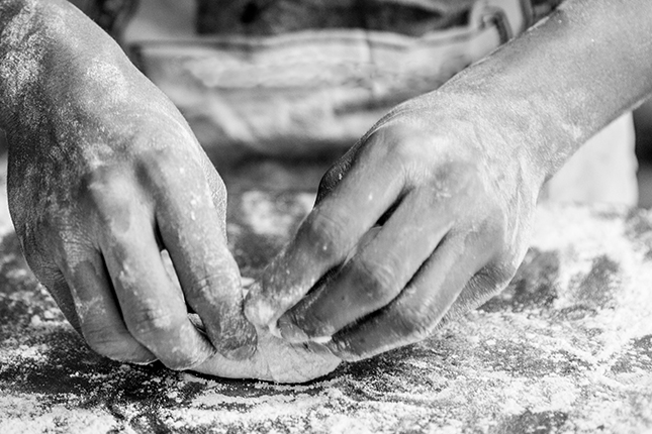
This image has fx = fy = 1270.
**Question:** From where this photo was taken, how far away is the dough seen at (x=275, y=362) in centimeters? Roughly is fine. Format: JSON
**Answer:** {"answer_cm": 53}

